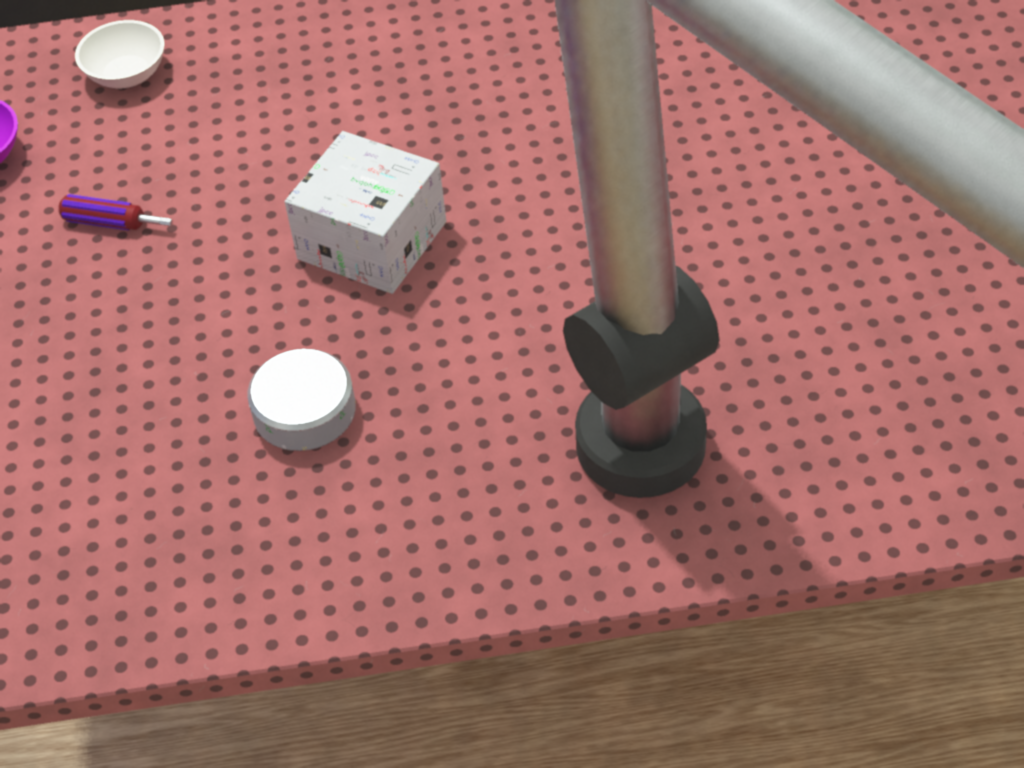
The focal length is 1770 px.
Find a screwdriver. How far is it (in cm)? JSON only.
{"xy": [106, 213], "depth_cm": 159.5}
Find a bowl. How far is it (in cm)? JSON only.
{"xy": [120, 53], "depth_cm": 175.6}
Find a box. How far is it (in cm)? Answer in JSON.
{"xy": [366, 211], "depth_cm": 150.3}
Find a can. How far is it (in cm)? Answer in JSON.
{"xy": [301, 399], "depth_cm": 142.7}
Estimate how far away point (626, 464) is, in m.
1.368
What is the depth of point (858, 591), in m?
1.341
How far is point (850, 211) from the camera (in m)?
1.572
